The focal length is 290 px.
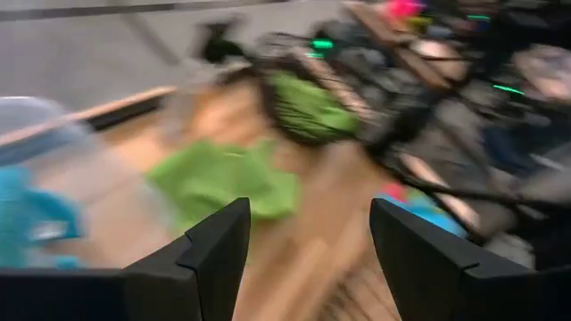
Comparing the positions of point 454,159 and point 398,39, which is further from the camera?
point 454,159

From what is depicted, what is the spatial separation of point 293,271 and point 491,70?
56.9 cm

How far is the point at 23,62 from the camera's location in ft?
4.542

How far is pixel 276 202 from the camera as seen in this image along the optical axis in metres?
0.476

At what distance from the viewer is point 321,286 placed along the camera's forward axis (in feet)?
1.589

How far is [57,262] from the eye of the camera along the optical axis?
31.8 cm

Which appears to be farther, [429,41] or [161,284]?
[429,41]

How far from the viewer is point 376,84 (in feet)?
8.669

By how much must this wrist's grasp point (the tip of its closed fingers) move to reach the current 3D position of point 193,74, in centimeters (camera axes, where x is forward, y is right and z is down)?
(28.8, -14.0, -14.1)

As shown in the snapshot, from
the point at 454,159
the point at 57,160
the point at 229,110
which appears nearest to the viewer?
the point at 57,160

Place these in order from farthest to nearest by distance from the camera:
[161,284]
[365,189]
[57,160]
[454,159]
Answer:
[454,159]
[365,189]
[57,160]
[161,284]

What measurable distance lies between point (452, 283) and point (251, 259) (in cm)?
41.5

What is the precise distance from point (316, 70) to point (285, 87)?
0.185m

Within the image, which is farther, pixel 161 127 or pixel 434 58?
pixel 434 58

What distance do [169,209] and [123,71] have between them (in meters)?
1.590

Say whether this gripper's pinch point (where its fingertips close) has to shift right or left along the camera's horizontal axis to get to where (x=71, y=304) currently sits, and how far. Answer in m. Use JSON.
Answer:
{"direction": "left", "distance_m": 0.037}

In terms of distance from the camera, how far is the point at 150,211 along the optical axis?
408 mm

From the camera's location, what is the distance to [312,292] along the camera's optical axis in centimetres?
46.9

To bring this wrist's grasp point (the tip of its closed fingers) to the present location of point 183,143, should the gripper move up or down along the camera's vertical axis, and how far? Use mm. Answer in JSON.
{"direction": "up", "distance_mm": 53}

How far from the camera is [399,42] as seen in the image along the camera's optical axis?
164.7 centimetres

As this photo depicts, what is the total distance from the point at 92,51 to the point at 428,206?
1880 millimetres

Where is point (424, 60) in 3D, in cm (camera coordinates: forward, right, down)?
(168.3, 80.3, -60.3)

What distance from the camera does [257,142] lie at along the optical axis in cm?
60.0

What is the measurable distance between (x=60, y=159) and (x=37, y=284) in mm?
446

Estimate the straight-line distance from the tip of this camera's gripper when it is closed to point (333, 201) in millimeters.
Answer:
519

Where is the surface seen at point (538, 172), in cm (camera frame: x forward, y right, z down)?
(261.8, 230.1, 8.8)

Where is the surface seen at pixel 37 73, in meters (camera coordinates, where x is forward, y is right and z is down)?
(1.390, -1.213, -0.435)
